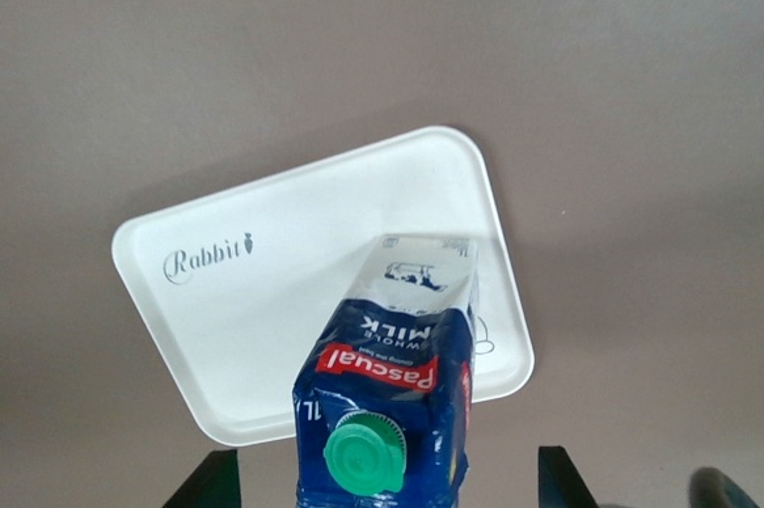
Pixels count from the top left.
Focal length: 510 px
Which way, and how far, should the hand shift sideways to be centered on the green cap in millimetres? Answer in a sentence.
Lining my fingers up with the green cap takes a sideways move of 11mm to the left.
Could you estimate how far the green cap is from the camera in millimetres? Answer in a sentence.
The distance between the camera and the green cap comes out to 198mm.
